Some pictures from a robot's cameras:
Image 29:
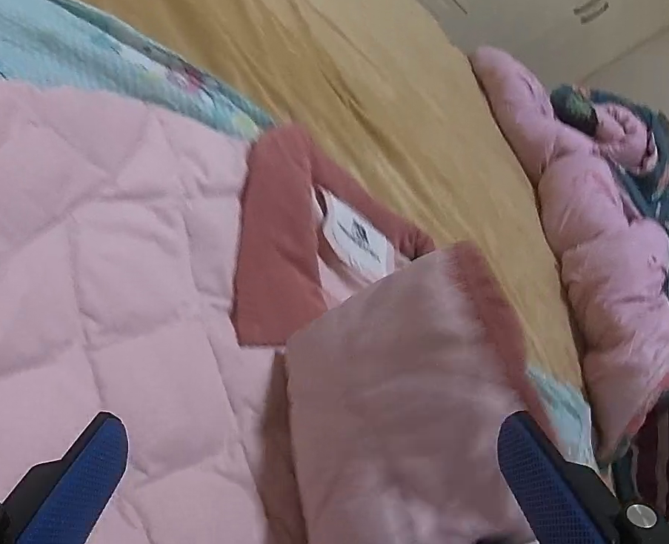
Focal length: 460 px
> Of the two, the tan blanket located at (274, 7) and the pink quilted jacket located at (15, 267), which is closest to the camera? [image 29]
The pink quilted jacket.
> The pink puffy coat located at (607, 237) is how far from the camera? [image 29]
About 0.903 metres.
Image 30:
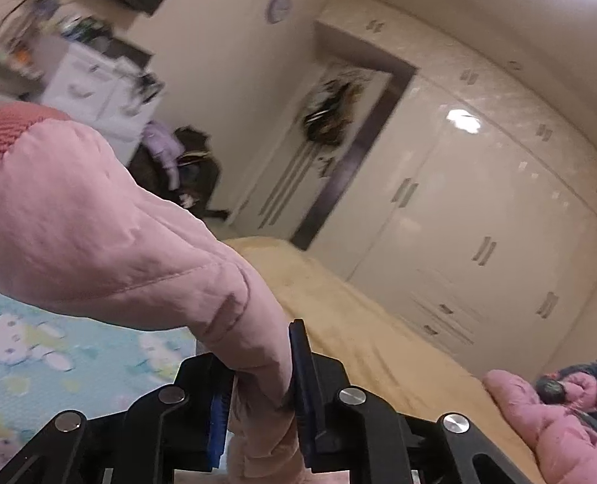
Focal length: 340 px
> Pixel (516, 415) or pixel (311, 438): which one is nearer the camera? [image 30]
Pixel (311, 438).
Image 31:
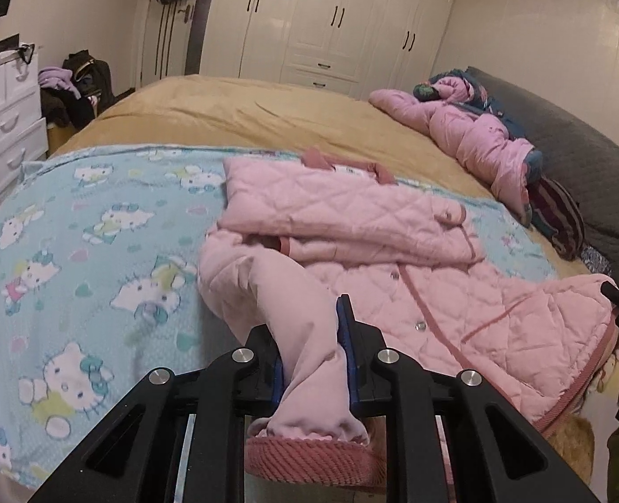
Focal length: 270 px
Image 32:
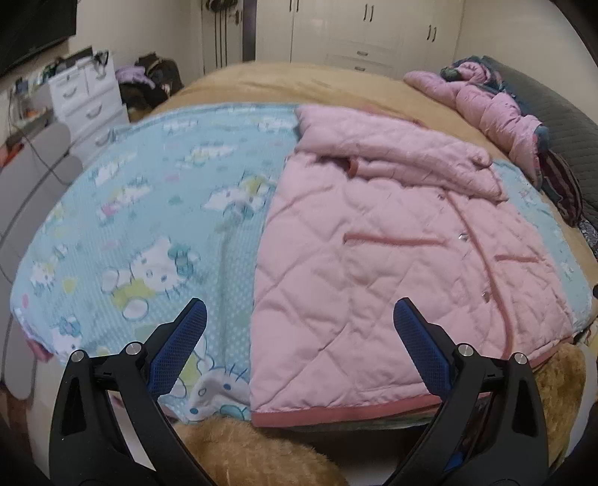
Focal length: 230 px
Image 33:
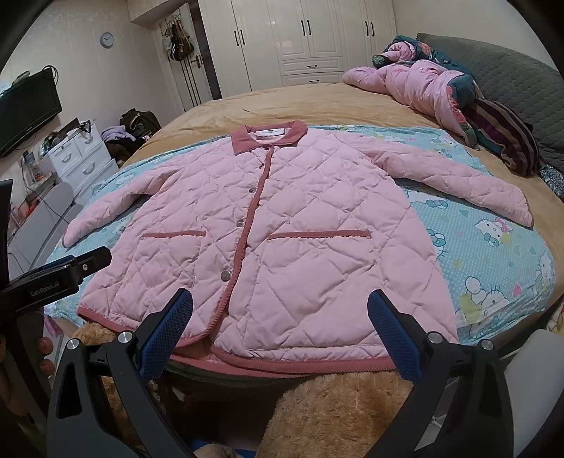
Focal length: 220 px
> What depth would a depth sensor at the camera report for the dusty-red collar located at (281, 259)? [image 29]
About 0.289 metres.
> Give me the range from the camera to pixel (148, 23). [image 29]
About 0.345 metres.
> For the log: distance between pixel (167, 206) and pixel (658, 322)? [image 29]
About 0.911 metres.
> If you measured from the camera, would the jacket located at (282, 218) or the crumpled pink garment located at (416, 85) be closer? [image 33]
The jacket.
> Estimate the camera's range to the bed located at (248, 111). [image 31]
About 0.903 metres.
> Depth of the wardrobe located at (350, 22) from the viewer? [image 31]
About 1.882 metres.
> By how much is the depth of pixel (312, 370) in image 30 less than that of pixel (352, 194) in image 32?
0.217 metres.
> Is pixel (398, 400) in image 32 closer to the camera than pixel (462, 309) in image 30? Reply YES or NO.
YES.
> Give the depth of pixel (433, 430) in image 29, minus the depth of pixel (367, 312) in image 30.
-1.231 metres.
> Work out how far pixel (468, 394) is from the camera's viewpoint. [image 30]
About 1.207 metres.
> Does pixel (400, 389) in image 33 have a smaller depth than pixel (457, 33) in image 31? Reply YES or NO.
YES.
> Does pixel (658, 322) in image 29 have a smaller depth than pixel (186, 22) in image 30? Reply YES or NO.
YES.
